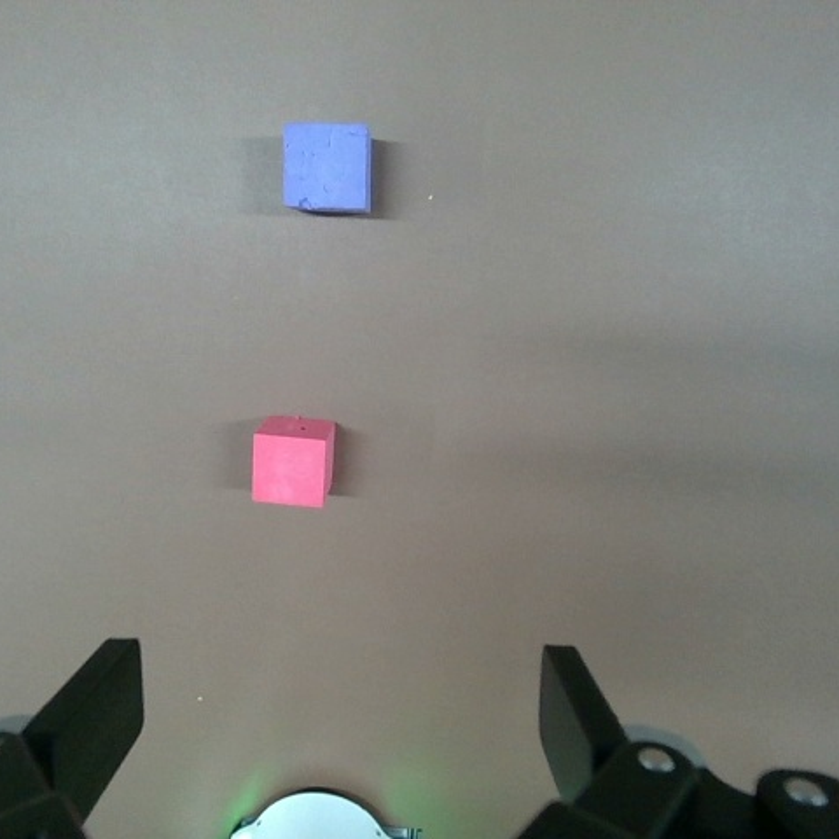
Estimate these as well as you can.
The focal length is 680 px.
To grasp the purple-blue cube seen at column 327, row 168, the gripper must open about six centimetres.
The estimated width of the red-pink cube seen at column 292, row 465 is seven centimetres.
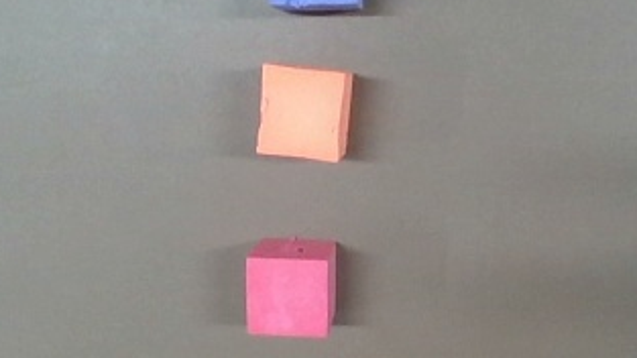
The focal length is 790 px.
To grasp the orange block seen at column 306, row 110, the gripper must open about six centimetres.
